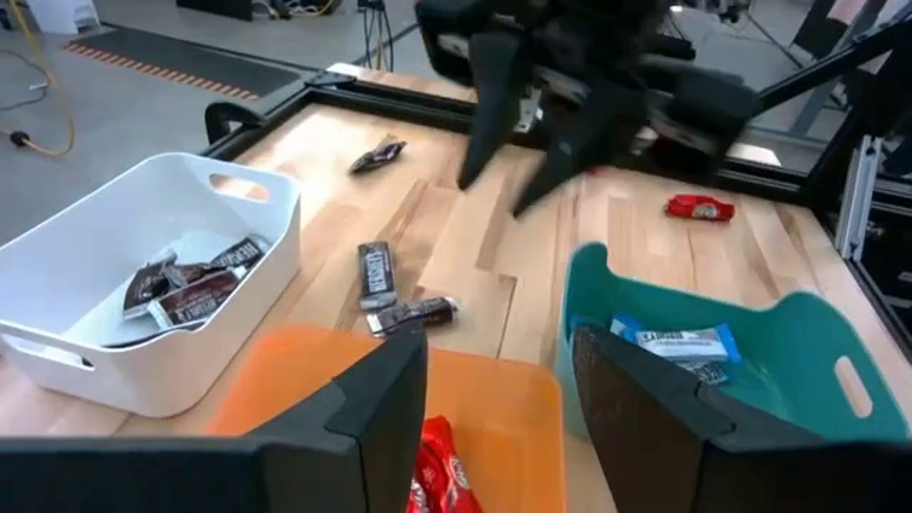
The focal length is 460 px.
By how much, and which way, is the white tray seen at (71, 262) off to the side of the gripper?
Left: 294 millimeters.
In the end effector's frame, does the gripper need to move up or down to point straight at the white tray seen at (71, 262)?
Down.
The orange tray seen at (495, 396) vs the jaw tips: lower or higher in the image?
Lower.
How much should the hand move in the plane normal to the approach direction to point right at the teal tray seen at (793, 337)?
Right: 248 millimeters / down: 122 millimeters.
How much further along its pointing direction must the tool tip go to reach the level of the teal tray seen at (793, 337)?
219 millimeters.
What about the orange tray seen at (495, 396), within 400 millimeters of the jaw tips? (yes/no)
Yes.
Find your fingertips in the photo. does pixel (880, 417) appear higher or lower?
Lower.
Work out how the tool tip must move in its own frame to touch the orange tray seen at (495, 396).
Right: 12 millimeters / down: 130 millimeters / forward: 155 millimeters.
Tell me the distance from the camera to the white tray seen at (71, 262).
333 millimeters.
